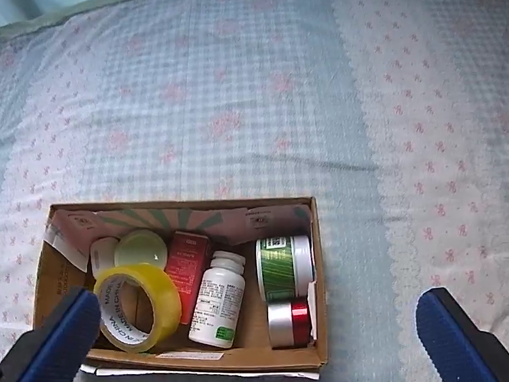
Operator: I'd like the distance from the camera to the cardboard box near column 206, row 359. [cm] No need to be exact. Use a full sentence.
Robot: Seen from the camera, the cardboard box near column 206, row 359 lies at a depth of 33 cm.
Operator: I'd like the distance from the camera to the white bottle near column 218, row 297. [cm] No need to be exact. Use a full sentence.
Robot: Seen from the camera, the white bottle near column 218, row 297 lies at a depth of 39 cm.
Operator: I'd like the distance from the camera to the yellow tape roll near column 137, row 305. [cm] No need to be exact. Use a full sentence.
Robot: Seen from the camera, the yellow tape roll near column 137, row 305 lies at a depth of 44 cm.
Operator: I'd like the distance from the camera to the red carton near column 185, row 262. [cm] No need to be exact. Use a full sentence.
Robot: Seen from the camera, the red carton near column 185, row 262 lies at a depth of 41 cm.
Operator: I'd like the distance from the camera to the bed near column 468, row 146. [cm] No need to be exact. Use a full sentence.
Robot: Seen from the camera, the bed near column 468, row 146 lies at a depth of 46 cm.
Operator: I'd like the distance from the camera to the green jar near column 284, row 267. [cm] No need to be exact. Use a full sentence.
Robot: Seen from the camera, the green jar near column 284, row 267 lies at a depth of 37 cm.
